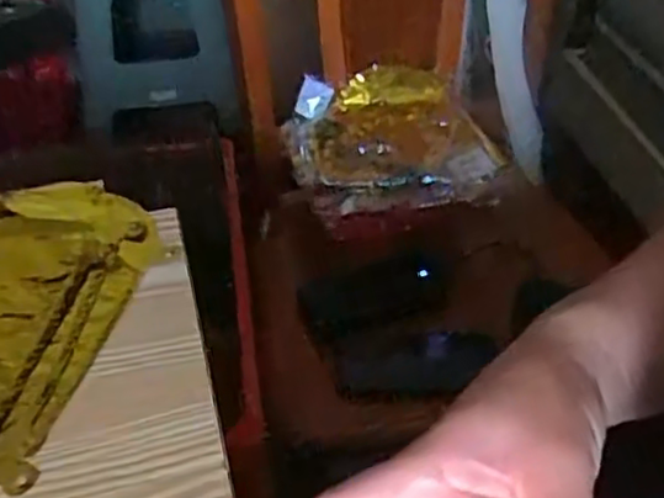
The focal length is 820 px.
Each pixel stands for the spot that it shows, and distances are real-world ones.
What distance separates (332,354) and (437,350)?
0.125 m

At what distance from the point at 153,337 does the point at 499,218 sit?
62.2 cm

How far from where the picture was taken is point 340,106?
1.040 meters

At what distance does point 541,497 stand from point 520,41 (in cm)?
94.8

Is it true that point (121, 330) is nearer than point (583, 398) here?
No

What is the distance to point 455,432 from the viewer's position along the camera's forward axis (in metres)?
0.298

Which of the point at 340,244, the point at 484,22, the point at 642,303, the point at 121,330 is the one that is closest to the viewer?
the point at 642,303

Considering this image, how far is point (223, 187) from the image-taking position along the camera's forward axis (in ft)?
3.191

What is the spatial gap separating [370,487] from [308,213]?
639 millimetres

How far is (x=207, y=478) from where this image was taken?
35.9cm

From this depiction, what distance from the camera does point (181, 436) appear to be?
14.78 inches

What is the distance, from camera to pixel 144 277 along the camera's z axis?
0.455 m

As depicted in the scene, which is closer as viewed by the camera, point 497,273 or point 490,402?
point 490,402

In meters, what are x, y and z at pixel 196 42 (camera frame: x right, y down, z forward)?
(-0.349, -0.531, 2.094)

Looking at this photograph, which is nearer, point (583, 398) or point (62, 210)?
point (583, 398)

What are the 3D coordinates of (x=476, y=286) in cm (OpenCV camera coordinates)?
(16.9, 4.4, 96.2)

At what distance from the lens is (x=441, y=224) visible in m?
0.952

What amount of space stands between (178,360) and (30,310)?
9.2 centimetres

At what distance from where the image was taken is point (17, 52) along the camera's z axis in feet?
3.707

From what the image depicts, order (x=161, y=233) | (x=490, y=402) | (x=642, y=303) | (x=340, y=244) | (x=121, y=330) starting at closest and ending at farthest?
(x=490, y=402) → (x=642, y=303) → (x=121, y=330) → (x=161, y=233) → (x=340, y=244)

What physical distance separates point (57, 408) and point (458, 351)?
2.126ft

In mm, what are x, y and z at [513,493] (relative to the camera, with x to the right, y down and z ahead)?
(65, 87, 293)

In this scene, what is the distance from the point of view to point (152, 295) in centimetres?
44.6
